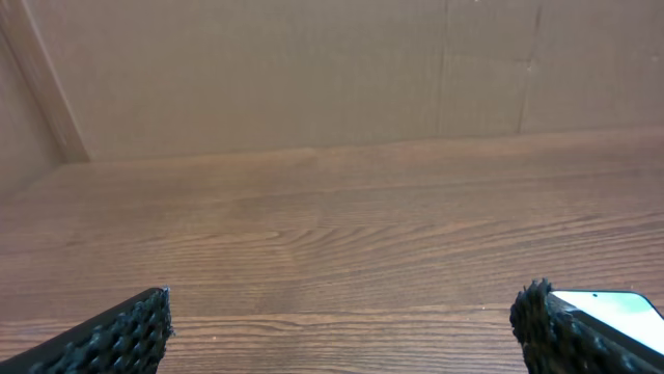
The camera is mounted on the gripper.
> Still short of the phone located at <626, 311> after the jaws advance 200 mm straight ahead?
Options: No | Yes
No
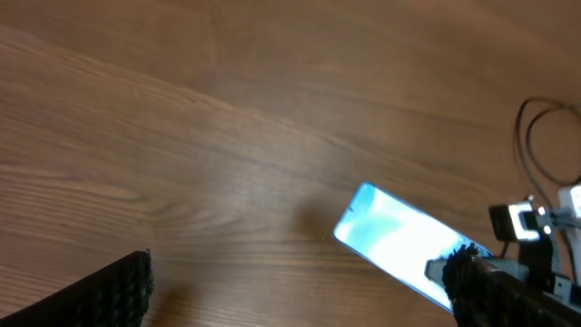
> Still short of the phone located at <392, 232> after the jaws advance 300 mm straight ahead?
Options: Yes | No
No
